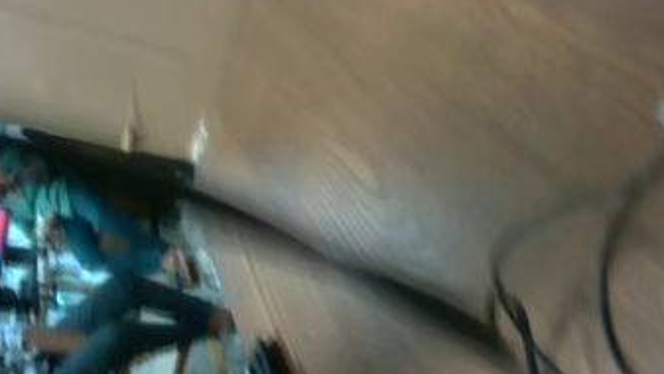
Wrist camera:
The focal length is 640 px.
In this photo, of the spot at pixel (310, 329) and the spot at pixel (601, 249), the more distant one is the spot at pixel (310, 329).
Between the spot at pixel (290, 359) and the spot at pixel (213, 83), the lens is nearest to the spot at pixel (290, 359).
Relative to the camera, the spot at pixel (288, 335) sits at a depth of fifty-nine centimetres.
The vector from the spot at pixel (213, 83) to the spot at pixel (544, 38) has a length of fifty-nine centimetres.
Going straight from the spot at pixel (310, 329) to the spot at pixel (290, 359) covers four centimetres.
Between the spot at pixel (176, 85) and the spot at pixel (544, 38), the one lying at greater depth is the spot at pixel (176, 85).
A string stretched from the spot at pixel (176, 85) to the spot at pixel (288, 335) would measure forty-three centimetres.
